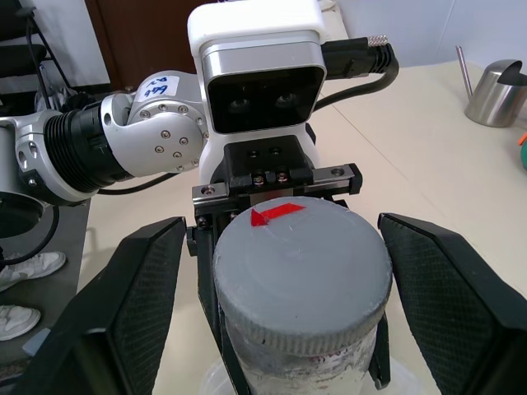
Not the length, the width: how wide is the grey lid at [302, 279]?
Approximately 47 mm.

